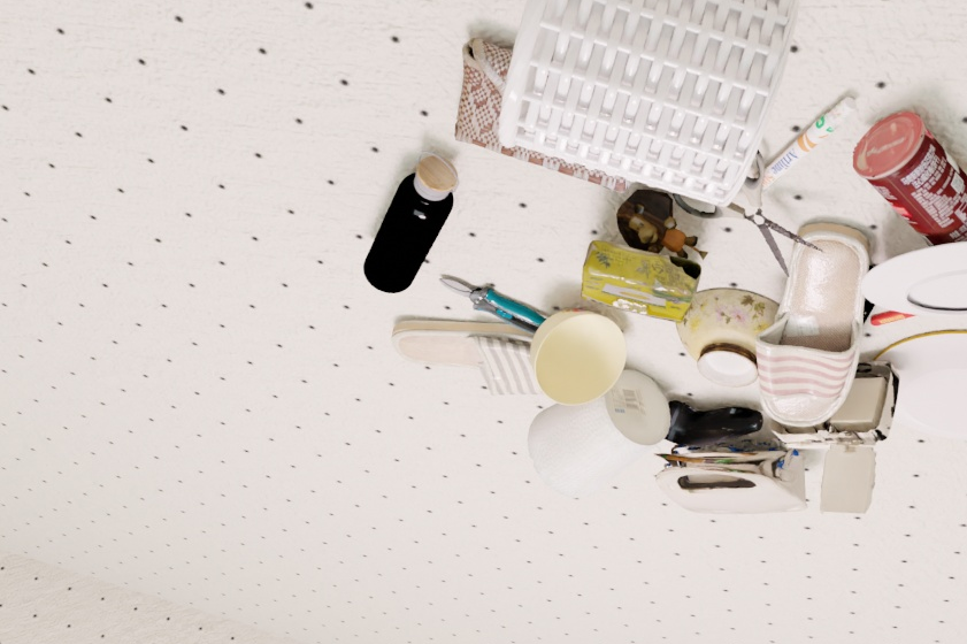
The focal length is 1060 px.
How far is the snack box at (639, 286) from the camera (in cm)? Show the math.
Opposite edges: (582, 268), (695, 294)
Actual size across the view ≈ 12.3 cm
Size in pixels = √((695 - 582)² + (294 - 268)²) = 116 px
Distance = focal length × actual size / size in pixels = 1060 × 12.3 / 116 = 112.4 cm
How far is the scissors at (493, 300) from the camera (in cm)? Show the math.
Opposite edges: (440, 279), (543, 322)
Actual size across the view ≈ 13.8 cm
Size in pixels = √((543 - 440)² + (322 - 279)²) = 112 px
Distance = focal length × actual size / size in pixels = 1060 × 13.8 / 112 = 130.6 cm
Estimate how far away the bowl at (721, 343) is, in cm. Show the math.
Opposite edges: (741, 289), (710, 381)
Actual size across the view ≈ 11.3 cm
Size in pixels = √((741 - 710)² + (381 - 289)²) = 97 px
Distance = focal length × actual size / size in pixels = 1060 × 11.3 / 97 = 123.5 cm
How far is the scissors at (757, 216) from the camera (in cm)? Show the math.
Opposite edges: (755, 155), (818, 251)
Actual size across the view ≈ 11.3 cm
Size in pixels = √((818 - 755)² + (251 - 155)²) = 115 px
Distance = focal length × actual size / size in pixels = 1060 × 11.3 / 115 = 104.2 cm
